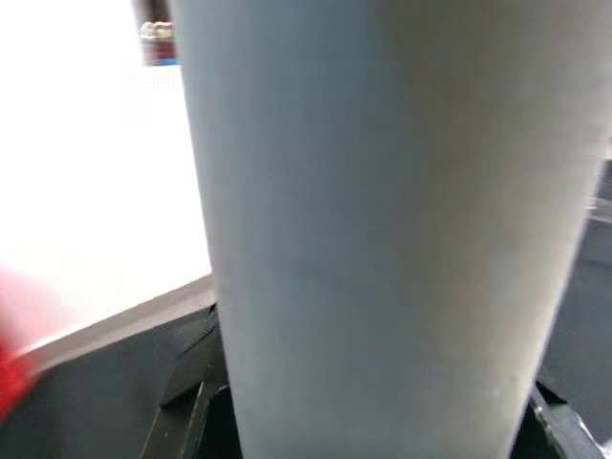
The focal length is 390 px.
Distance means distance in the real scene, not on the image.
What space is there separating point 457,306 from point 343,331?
0.54 inches

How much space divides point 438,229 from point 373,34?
2.0cm

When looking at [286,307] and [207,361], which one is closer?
[286,307]

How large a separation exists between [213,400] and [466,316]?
0.136 ft

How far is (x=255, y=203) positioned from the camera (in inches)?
1.71

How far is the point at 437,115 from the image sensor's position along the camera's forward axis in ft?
0.122

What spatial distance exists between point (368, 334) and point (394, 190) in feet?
0.061

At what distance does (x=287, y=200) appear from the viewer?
42 mm

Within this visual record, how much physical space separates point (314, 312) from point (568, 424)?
0.158 feet

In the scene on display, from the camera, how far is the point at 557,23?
0.121ft

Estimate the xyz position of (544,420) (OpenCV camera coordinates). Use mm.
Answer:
(38, 31, 62)

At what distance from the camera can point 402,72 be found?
0.119 feet

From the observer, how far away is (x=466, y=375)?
0.051 m

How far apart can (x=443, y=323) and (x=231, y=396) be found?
0.035 metres

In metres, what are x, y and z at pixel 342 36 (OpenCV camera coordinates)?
(0.003, -0.017, 0.036)

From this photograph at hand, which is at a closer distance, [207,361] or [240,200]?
[240,200]

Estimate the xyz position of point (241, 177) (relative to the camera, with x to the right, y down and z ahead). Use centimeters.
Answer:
(-0.7, -0.5, 4.3)

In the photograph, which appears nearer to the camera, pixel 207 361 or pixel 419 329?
pixel 419 329

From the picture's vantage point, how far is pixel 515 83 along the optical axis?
3.7 cm

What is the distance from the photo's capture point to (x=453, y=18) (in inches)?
1.40

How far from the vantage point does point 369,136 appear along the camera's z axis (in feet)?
0.125
